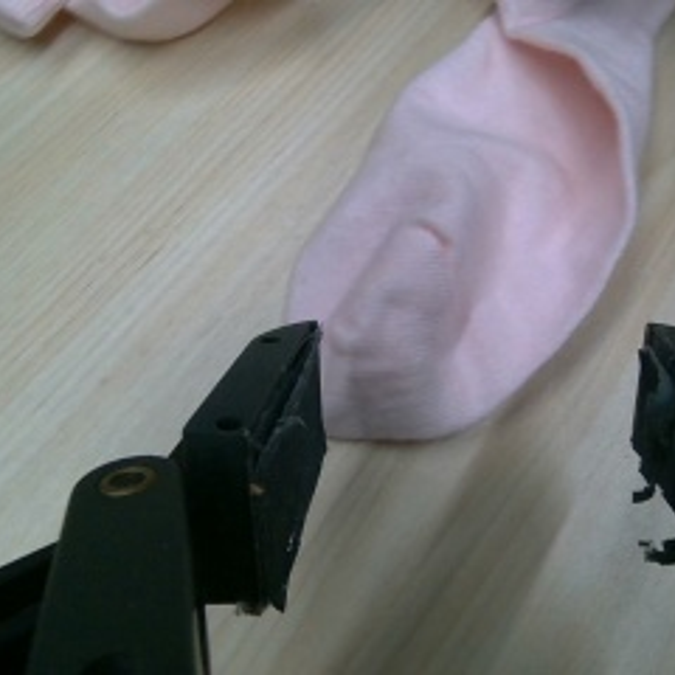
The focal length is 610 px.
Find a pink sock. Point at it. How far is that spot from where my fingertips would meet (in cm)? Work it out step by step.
Where the fingertips would meet: at (479, 378), depth ~ 11.4 cm
Pink sock: at (462, 251), depth ~ 12.9 cm
Forward = object depth - fingertip depth = 12.9 - 11.4 = 1.5 cm
Right of the fingertips ~ -0.2 cm
Down from the fingertips ~ -2.6 cm
Straight-line distance = sqrt(forward**2 + right**2 + down**2) = sqrt(1.5**2 + (-0.2)**2 + (-2.6)**2) = 3.0 cm
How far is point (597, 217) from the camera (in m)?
0.141
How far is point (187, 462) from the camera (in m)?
0.070
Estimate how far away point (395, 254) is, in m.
0.110
